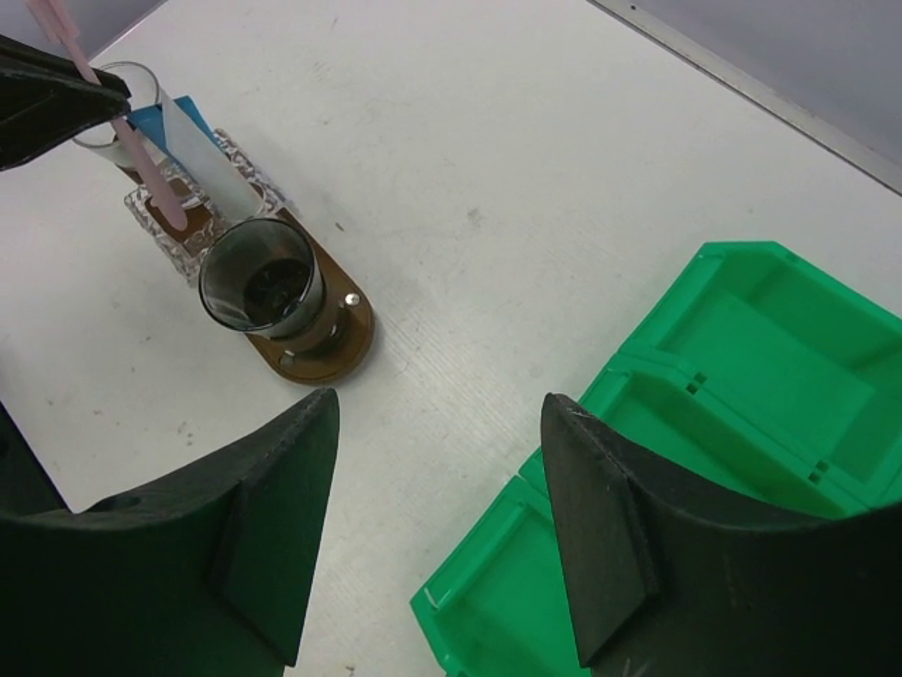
how far forward must the claw go to be level with the pink toothbrush at [58, 20]
a) 32.7 cm
b) 47.0 cm
c) 15.8 cm
d) 22.8 cm
d

Horizontal alignment with the pink toothbrush at [58, 20] requires moving which way, left or right?
a) left
b) right
a

